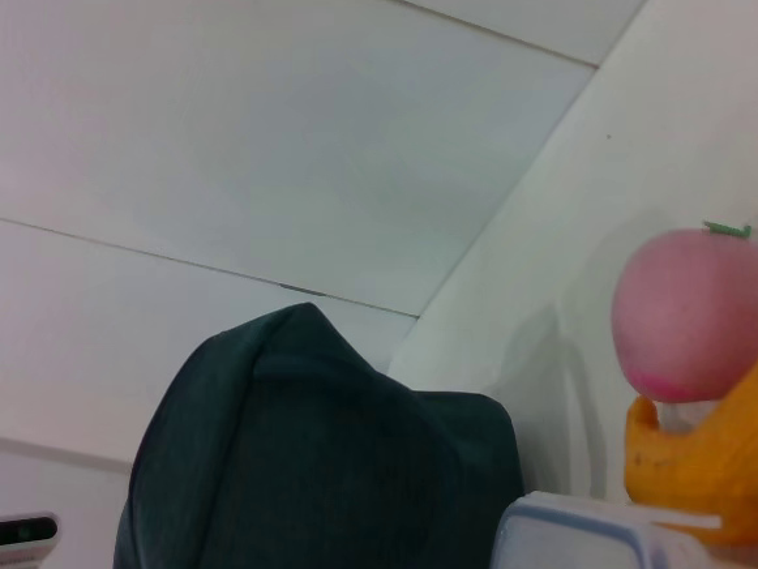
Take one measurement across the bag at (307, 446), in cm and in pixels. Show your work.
Real span ~ 17.9 cm
Edges: (140, 446), (515, 446)
Span in the image = 515 - 140 = 375 px
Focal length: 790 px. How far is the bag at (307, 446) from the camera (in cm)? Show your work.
Distance = focal length * real span / span in the image = 790 * 17.9 / 375 = 37.7 cm
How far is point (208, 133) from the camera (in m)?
0.565
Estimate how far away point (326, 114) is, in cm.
54.8
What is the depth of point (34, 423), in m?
1.099
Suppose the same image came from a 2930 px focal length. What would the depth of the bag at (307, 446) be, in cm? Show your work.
Distance = focal length * real span / span in the image = 2930 * 17.9 / 375 = 139.9 cm
